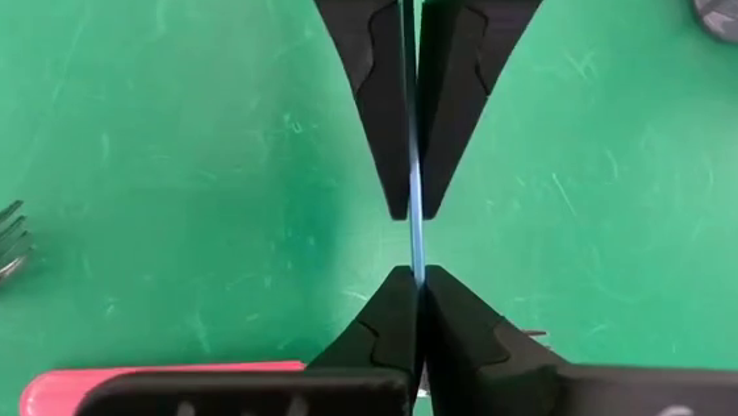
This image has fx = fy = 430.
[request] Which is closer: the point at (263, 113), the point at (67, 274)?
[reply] The point at (67, 274)
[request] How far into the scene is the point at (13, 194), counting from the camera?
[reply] 17.5 centimetres
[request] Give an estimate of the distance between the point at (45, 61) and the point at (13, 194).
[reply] 6.4 centimetres
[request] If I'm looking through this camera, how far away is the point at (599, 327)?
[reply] 19.8 centimetres
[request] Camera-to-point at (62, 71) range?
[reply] 19.4 centimetres
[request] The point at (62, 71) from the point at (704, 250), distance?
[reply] 32.7 centimetres
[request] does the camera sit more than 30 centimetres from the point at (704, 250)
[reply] No
